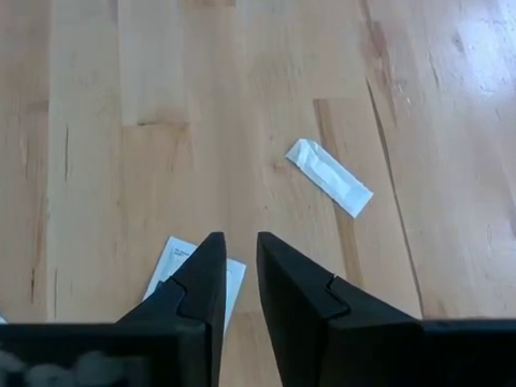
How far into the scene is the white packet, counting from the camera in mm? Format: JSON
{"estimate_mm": 207}
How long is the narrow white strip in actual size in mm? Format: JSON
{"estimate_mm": 62}
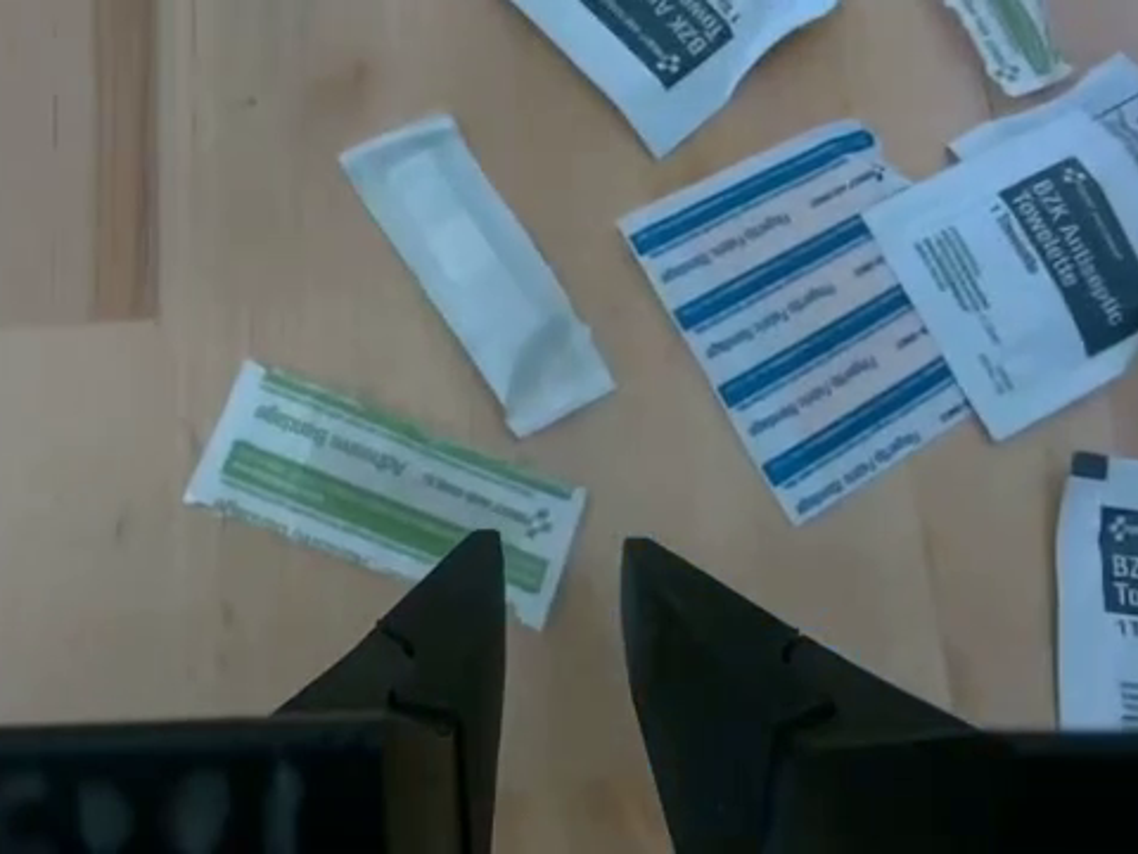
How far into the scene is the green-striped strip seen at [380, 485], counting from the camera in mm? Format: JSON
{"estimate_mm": 125}
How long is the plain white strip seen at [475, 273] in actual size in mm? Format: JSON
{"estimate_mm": 60}
